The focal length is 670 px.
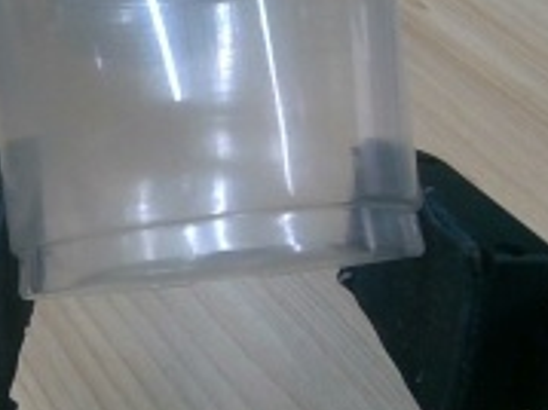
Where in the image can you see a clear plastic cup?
(188,44)

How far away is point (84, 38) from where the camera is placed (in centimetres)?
7.0

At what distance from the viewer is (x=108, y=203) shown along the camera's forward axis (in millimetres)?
70

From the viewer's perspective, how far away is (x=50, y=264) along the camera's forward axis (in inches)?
2.83

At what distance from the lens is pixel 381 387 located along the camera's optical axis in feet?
0.674

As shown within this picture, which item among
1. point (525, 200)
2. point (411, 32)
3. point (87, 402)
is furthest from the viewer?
point (411, 32)

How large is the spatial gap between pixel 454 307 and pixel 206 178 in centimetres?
3.3

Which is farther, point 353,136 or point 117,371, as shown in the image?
point 117,371

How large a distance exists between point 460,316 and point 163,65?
0.043 metres

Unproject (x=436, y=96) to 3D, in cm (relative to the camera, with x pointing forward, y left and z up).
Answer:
(27.6, -6.1, 4.3)

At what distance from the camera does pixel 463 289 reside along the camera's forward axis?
0.264ft

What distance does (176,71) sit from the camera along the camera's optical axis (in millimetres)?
71

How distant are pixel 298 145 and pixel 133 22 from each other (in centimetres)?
2.2

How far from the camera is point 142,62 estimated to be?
0.071 meters

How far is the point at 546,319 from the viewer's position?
8.1 cm

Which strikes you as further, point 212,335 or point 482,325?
point 212,335

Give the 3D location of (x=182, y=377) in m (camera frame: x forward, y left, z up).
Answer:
(0.194, 0.027, -0.050)
